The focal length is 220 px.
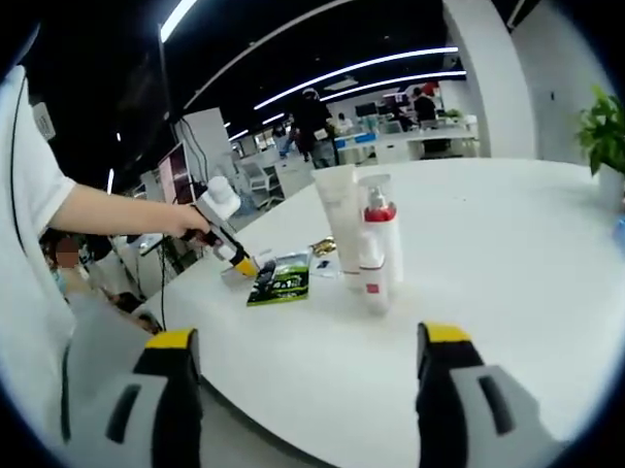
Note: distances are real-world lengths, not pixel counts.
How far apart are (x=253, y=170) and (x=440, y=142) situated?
294.9cm

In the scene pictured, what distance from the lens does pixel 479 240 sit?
0.316 metres

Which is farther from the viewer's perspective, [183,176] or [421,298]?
[183,176]

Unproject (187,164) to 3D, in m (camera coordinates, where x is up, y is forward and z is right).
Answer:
(0.226, 0.591, -0.405)

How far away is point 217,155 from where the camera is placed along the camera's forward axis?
4118 millimetres

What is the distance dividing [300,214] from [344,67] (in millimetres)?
4390

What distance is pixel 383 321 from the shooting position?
0.833ft

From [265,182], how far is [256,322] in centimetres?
320.6

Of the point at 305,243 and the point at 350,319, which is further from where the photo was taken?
the point at 305,243

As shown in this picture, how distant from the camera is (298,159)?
2906mm

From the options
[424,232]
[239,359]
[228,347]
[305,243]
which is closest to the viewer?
[239,359]

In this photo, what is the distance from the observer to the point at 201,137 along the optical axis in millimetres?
3863

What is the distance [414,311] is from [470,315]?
79 mm

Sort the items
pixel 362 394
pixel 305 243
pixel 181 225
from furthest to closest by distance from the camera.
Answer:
pixel 305 243 → pixel 181 225 → pixel 362 394

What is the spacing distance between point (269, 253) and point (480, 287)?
0.451 meters

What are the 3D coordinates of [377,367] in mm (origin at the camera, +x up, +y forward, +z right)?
(-146, 196, 72)

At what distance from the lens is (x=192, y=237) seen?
1.184ft

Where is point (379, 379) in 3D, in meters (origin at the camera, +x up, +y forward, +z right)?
(-0.153, 0.182, 0.071)

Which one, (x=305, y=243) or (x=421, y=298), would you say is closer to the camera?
(x=421, y=298)

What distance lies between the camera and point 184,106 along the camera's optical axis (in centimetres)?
338.7

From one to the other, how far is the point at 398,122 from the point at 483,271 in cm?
399.1

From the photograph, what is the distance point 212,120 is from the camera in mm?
3982

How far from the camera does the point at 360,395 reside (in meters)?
0.172
